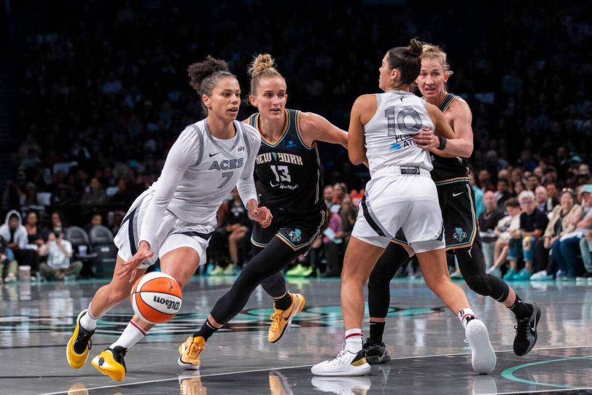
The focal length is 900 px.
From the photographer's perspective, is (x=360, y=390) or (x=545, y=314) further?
(x=545, y=314)

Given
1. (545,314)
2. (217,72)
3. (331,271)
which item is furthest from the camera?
(331,271)

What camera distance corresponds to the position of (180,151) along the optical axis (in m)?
5.48

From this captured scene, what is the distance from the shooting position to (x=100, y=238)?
17578 mm

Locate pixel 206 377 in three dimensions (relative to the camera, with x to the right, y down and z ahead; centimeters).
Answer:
(-54, 109, 547)

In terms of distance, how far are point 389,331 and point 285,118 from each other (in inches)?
89.5

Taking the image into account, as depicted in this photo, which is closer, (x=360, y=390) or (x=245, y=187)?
(x=360, y=390)

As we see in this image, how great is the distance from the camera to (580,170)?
47.9 feet

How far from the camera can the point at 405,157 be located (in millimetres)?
5539

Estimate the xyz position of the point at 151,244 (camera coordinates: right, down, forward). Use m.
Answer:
(-0.87, 0.28, 5.41)

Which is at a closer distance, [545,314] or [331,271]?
[545,314]

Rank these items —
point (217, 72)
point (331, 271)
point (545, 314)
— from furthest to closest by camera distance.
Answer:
point (331, 271) > point (545, 314) > point (217, 72)

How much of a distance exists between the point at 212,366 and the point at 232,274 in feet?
37.1

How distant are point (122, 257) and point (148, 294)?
1.98 feet

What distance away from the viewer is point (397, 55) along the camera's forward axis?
5590 mm

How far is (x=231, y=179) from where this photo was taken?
5832 mm

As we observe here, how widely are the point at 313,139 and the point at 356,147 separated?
2.80 ft

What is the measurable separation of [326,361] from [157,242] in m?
1.29

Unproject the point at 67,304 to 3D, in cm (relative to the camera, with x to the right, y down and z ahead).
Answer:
(-283, 132, 1119)

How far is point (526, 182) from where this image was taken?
48.5ft

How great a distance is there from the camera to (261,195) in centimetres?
683

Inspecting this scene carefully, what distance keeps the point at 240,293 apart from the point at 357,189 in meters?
13.2
